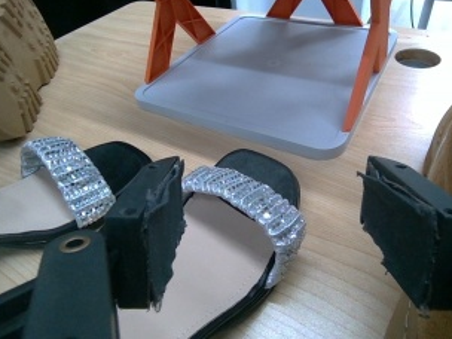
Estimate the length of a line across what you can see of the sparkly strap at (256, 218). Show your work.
Real size ~ 7.9 cm
Opposite edges: (213, 167), (291, 259)
Size in the image = sqrt((291 - 213)**2 + (259 - 167)**2) = 121 px
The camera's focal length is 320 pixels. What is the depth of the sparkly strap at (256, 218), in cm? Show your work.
Depth = focal length * real size / size in the image = 320 * 7.9 / 121 = 20.9 cm
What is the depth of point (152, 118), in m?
0.35
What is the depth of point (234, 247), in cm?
20.5
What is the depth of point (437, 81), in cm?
34.4
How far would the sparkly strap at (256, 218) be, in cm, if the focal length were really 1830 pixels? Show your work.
Depth = focal length * real size / size in the image = 1830 * 7.9 / 121 = 119.5 cm
